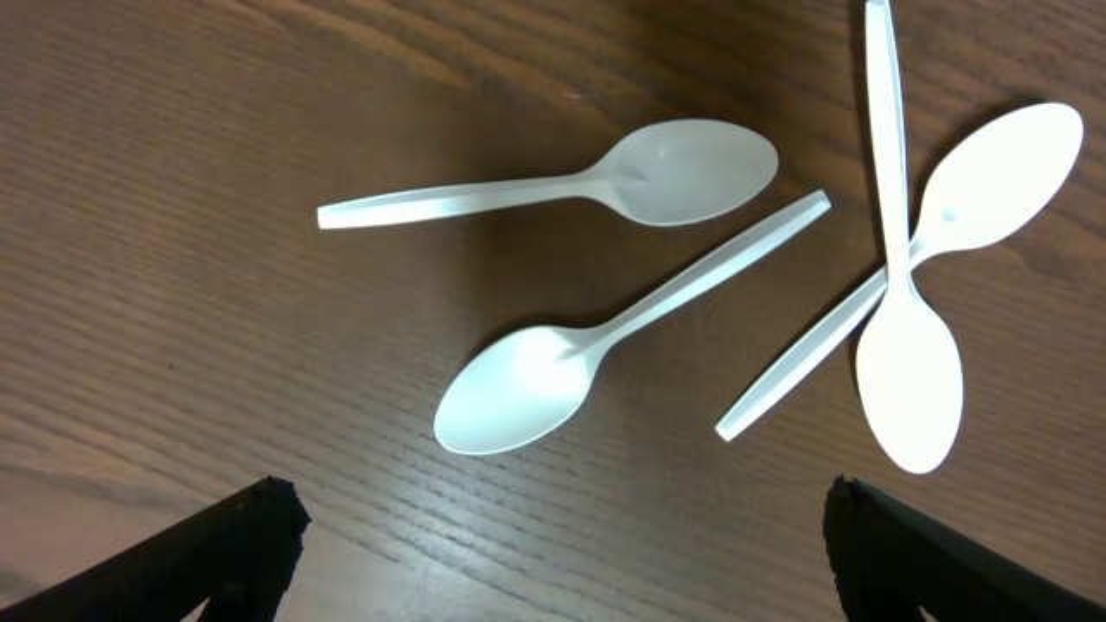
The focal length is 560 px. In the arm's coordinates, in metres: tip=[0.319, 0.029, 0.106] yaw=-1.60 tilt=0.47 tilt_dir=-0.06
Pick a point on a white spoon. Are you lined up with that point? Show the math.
White spoon: pixel (996, 180)
Where the gripper would land: (547, 409)
Error right in the image ≈ 0.163 m
Error up in the image ≈ 0.086 m
Image right, in the arm's axes = (cos(yaw), sin(yaw)) = (cos(-1.60), sin(-1.60)) = (-0.029, -1.000)
Image up, in the arm's axes = (-sin(yaw), cos(yaw)) = (1.000, -0.029)
Move = error right × image right + error up × image up = 0.163 × (-0.029, -1.000) + 0.086 × (1.000, -0.029) = (0.081, -0.165) m
Goal = tip + move = (0.319, 0.029) + (0.081, -0.165) = (0.400, -0.136) m
Distance to move = √(0.081² + (-0.165)²) = 0.184 m
Lined up (within 0.02 m)? 0.184 ≥ 0.02, so no
